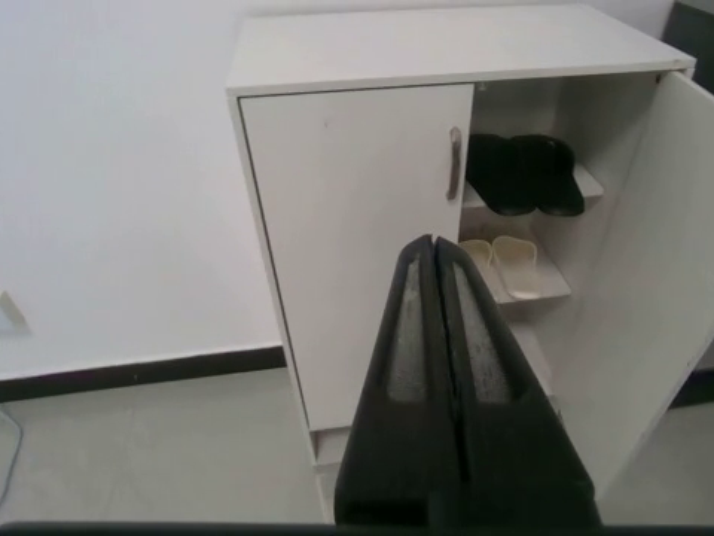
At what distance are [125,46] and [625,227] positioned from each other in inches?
24.60

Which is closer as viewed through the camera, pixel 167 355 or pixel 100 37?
pixel 100 37

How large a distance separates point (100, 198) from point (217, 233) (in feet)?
0.538

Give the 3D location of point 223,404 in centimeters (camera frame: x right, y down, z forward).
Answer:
(-24.9, 25.6, 94.2)

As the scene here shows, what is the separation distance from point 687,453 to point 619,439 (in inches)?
13.15

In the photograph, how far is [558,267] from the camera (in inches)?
29.32

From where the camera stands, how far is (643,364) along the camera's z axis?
54.3 centimetres

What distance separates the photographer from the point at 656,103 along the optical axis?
47.2cm

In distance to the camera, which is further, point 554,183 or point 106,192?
point 106,192

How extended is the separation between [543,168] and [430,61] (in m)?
0.252

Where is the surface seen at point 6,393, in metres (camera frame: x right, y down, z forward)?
(-0.647, 0.234, 0.958)

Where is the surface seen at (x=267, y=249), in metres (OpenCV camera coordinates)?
(-0.089, -0.018, 0.498)

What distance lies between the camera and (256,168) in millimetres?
443

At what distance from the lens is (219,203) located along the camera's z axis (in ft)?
2.454

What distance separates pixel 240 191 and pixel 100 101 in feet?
0.660

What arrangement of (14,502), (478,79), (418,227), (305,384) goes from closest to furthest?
(478,79) < (418,227) < (305,384) < (14,502)

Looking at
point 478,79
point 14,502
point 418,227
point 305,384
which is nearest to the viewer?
point 478,79

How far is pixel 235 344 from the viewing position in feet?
3.115

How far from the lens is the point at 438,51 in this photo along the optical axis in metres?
0.455

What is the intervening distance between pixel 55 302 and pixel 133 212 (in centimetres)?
23.5

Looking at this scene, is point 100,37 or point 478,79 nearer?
point 478,79

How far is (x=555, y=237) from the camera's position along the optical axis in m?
0.744

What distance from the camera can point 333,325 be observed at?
1.939 feet
